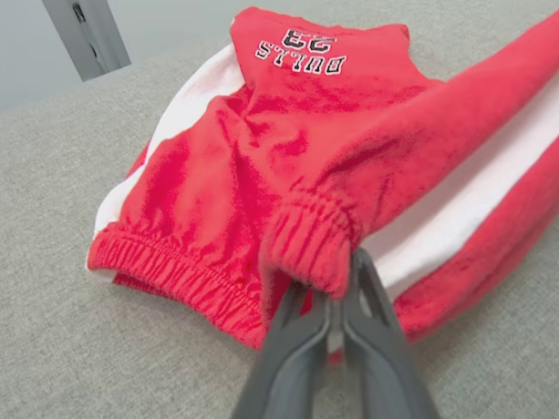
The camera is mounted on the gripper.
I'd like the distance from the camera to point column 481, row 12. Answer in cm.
41.4 cm
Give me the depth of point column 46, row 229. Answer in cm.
26.2 cm
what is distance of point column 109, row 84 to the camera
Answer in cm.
40.9 cm
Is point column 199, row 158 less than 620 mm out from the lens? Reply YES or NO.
YES
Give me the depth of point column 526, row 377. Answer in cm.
17.3 cm
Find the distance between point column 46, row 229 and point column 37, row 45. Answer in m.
0.512 m
